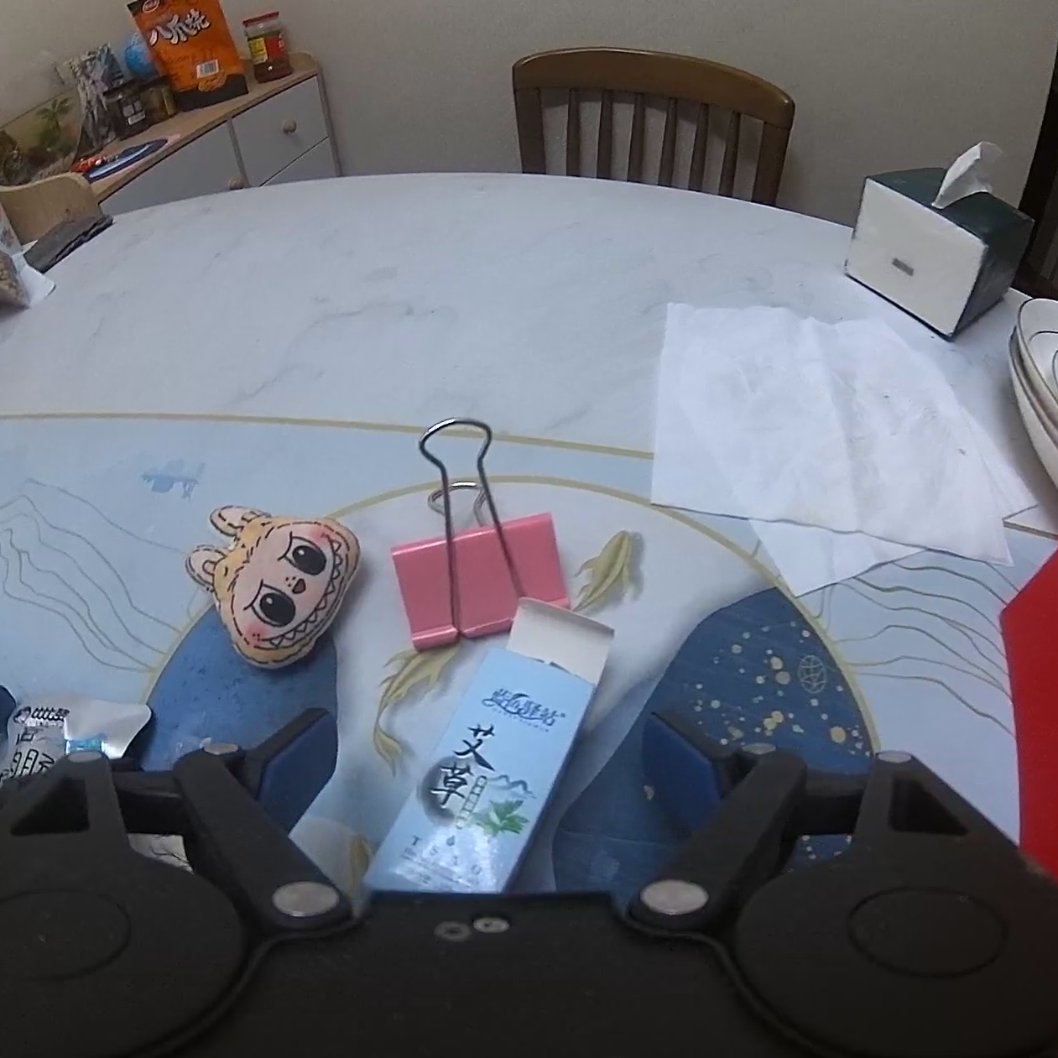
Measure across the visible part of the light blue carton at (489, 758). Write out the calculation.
True span ~ 3.0 cm
Endpoints: (442, 734), (553, 790)
Apparent span = sqrt((553 - 442)**2 + (790 - 734)**2) = 124 px
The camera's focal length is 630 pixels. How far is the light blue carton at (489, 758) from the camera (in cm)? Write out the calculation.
Distance = focal length * true span / apparent span = 630 * 3.0 / 124 = 15.2 cm
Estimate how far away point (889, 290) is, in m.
0.305
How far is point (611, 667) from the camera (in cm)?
19.4
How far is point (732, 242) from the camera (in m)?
0.350
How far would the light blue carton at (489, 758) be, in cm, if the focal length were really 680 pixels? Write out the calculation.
Distance = focal length * true span / apparent span = 680 * 3.0 / 124 = 16.5 cm
